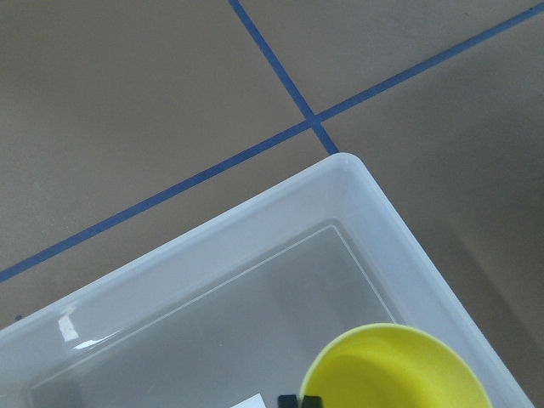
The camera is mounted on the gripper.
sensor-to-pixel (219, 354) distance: 31.7 centimeters
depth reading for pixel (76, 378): 32.0 centimeters
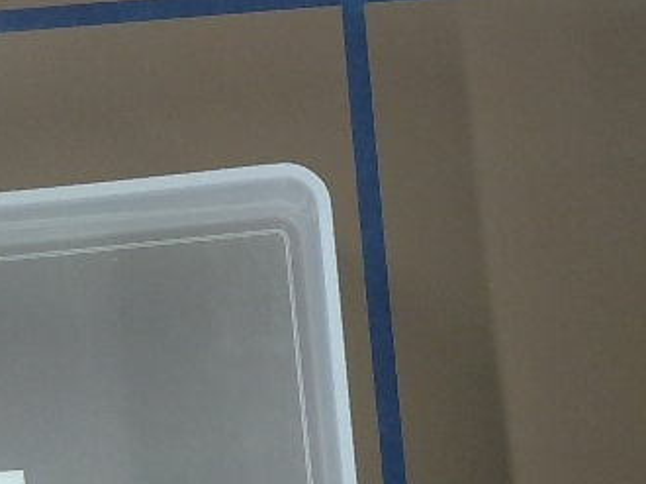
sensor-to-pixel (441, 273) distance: 39.4 centimeters
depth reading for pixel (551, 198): 39.7 centimeters
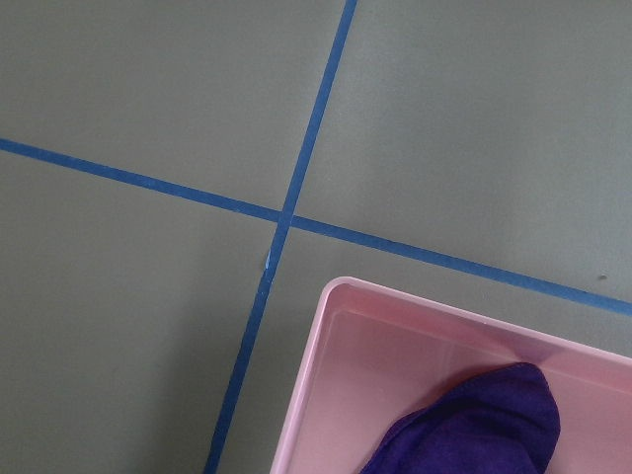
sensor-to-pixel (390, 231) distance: 37.8 centimeters
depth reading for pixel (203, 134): 39.8 centimeters
